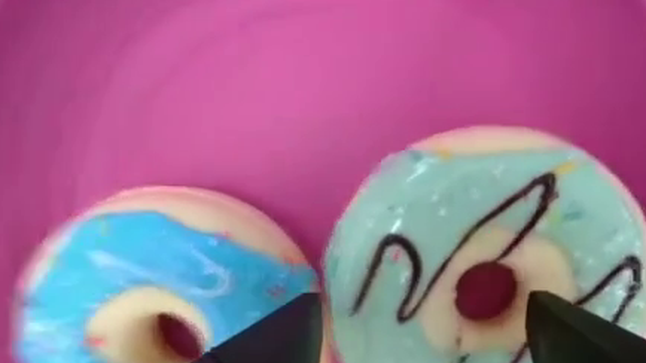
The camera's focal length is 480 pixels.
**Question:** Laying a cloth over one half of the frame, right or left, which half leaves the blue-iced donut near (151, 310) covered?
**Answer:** Left.

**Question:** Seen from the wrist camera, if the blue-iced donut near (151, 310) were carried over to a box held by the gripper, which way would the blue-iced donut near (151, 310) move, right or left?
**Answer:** Right.

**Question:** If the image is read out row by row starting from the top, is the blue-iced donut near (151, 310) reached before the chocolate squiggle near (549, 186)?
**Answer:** No.

